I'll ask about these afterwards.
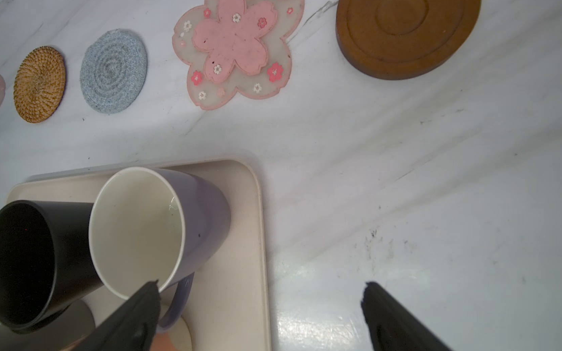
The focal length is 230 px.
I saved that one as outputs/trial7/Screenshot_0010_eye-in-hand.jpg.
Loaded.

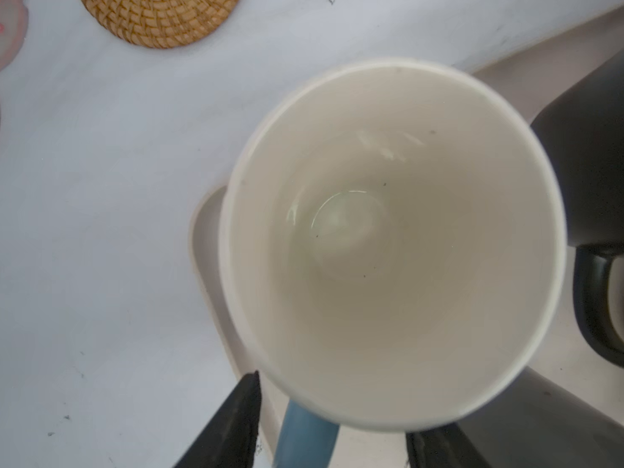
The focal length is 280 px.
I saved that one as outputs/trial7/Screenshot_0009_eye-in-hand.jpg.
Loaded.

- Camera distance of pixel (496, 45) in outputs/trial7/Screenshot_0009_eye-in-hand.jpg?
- 16.7 centimetres
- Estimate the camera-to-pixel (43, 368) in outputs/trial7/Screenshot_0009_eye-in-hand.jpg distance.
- 18.4 centimetres
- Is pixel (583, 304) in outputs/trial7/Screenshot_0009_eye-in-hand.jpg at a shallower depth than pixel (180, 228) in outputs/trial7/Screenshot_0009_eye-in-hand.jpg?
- yes
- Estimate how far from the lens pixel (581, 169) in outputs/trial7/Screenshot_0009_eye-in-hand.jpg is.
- 10.3 centimetres
